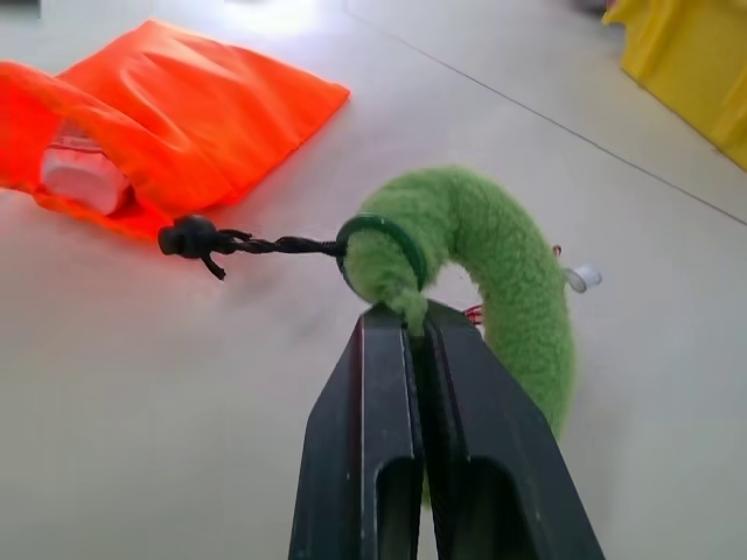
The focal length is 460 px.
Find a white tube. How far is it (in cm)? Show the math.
Pixel: (81, 175)
Opposite edges: (49, 147), (118, 209)
Size in the image = √((118 - 49)² + (209 - 147)²) = 93 px
Actual size ≈ 4.4 cm
Distance = focal length × actual size / size in the image = 460 × 4.4 / 93 = 21.8 cm
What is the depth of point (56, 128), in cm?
21.8
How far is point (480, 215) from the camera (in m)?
0.106
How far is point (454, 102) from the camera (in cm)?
30.3
